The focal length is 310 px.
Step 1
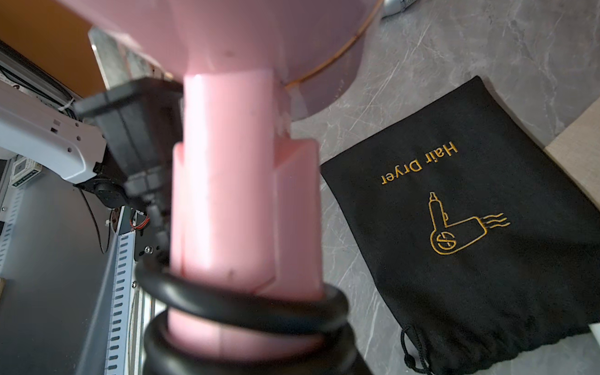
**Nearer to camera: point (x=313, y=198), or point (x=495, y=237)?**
Point (x=313, y=198).

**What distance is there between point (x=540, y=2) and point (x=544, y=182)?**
Approx. 234 millimeters.

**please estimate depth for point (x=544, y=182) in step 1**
Approx. 337 millimeters.

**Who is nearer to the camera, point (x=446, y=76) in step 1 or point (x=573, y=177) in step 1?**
Point (x=573, y=177) in step 1.

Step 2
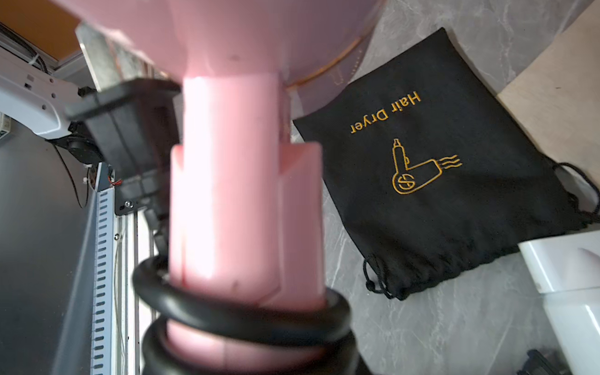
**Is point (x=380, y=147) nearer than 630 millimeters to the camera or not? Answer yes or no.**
Yes.

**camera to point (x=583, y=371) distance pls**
Approx. 278 millimeters.

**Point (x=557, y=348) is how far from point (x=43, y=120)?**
Approx. 569 millimeters.

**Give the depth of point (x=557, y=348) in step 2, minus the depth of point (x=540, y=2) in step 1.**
-92 millimeters.

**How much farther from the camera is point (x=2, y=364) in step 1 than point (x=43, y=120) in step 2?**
179 millimeters.

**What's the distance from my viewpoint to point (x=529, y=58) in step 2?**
Approx. 379 millimeters.

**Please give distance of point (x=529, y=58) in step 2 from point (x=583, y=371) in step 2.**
Approx. 287 millimeters.

